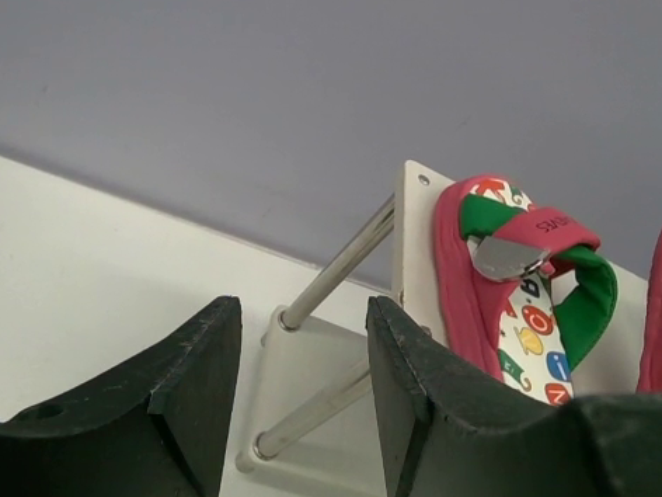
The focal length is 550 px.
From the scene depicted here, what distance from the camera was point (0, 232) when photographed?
24.77 inches

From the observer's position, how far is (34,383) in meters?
0.562

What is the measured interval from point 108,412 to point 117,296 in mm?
624

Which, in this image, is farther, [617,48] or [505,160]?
[505,160]

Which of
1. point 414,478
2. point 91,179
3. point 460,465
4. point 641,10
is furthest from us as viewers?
point 91,179

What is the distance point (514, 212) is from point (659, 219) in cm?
44.8

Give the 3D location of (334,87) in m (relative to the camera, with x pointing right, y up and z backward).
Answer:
(0.004, 0.176, -0.601)

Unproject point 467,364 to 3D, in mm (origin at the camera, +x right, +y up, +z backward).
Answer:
(23, -20, -94)

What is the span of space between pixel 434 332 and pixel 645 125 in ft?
2.083

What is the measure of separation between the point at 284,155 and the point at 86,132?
24.1cm

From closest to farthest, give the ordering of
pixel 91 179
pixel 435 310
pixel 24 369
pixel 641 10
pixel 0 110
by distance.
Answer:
pixel 435 310, pixel 641 10, pixel 24 369, pixel 0 110, pixel 91 179

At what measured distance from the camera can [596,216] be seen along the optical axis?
741mm

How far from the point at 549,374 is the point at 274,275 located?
486mm

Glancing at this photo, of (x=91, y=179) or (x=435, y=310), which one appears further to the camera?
(x=91, y=179)

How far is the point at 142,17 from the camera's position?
1.786 feet

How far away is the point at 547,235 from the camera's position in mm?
374

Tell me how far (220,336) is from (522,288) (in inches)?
13.02

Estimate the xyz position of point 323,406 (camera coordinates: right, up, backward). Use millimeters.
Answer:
(-7, -137, -478)

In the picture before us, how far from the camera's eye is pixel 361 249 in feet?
1.808

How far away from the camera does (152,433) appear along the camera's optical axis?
0.093 m

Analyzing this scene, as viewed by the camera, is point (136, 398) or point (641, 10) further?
point (641, 10)

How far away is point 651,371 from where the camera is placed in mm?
383

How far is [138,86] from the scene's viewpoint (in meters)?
0.608
